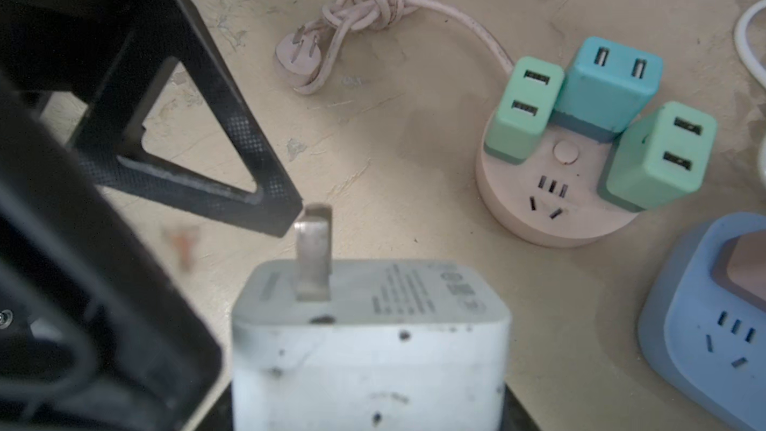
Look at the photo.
Question: How wide must the gripper open to fit around the plug seen at (519, 120)? Reply in plain English.
Answer: Best guess: 0.025 meters.

Question: Depth of the plug seen at (519, 120) from the viewer? Reply in plain English.
Answer: 0.186 meters from the camera.

Question: How far off is the plug seen at (519, 120) from the blue block seen at (613, 77)? Reply in plain English.
Answer: Best guess: 0.049 meters.

